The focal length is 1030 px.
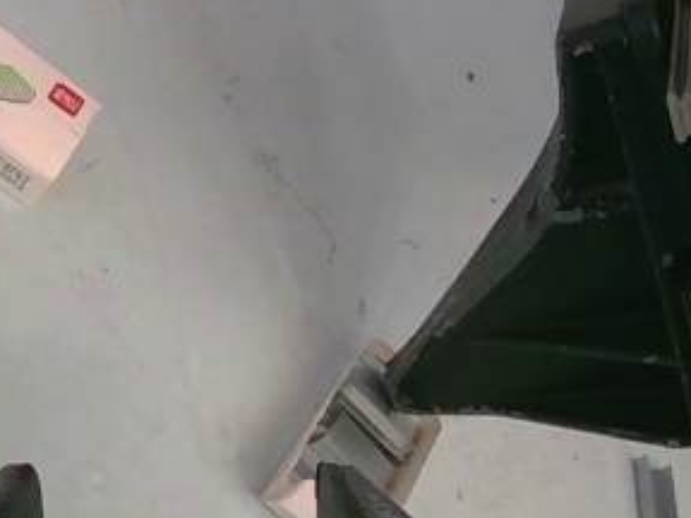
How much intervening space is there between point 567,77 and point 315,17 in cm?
18.9

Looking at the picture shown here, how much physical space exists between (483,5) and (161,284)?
227 millimetres

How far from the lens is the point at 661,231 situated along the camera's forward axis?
0.204 meters

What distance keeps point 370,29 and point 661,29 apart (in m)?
0.209

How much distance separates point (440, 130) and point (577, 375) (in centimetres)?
15.8

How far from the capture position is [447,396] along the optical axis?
26.4 centimetres

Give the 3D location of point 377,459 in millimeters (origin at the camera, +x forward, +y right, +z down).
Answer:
(283, 8, 55)

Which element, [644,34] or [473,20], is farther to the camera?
[473,20]

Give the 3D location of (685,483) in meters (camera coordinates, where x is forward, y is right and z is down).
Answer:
(0.381, 0.119, 0.081)

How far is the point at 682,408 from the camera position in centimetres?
23.5

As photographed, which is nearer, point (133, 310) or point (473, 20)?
point (133, 310)

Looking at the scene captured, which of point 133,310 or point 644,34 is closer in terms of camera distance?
point 644,34

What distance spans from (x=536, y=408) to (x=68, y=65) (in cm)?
15.6

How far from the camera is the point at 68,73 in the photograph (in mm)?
286

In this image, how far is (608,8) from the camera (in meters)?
0.195

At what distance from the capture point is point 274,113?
333mm

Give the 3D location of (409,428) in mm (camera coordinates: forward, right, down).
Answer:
(294, 17, 48)

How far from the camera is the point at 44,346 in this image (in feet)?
0.789

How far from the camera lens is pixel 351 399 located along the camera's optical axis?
28.5 cm

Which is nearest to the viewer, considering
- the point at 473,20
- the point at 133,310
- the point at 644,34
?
the point at 644,34

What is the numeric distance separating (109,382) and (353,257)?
103 millimetres

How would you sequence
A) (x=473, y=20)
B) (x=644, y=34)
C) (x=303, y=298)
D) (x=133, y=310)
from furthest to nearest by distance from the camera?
(x=473, y=20), (x=303, y=298), (x=133, y=310), (x=644, y=34)

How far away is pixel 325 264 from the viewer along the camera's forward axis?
31.5cm
